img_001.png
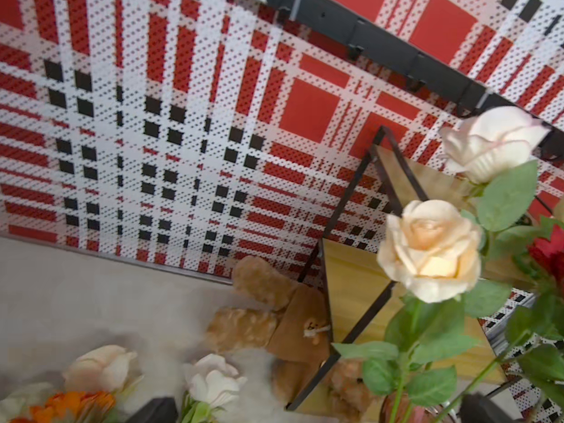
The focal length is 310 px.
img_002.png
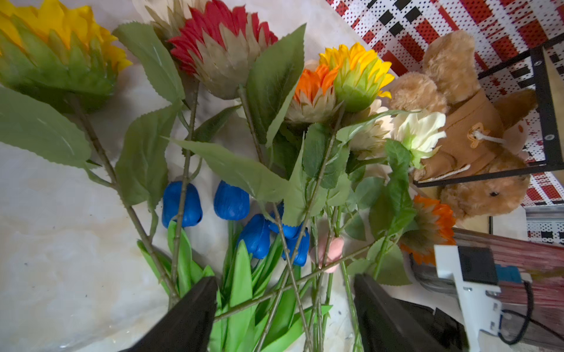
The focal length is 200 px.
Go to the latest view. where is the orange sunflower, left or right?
Right
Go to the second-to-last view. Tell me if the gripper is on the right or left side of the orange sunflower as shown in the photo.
Right
